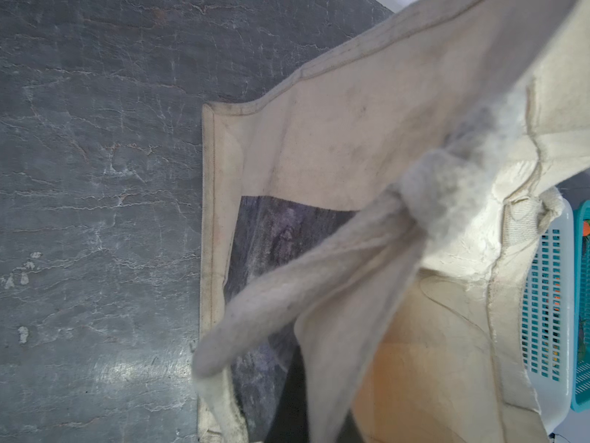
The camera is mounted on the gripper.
Query: How far is the point at x=232, y=111 from me, looking through this camera? Reply in plain English.
Result: It's 294 mm away.
Query: How far is the point at x=137, y=409 from me, looking through this camera? Reply in plain English.
Result: It's 277 mm away.
Query: How far is the point at x=525, y=189 from me, looking through this camera? Reply in plain English.
Result: It's 189 mm away.
Query: How far is the point at x=241, y=154 from me, looking through this camera? Reply in plain English.
Result: It's 296 mm away.
Query: How far is the point at x=507, y=285 from me, looking through this camera? Reply in plain English.
Result: It's 241 mm away.
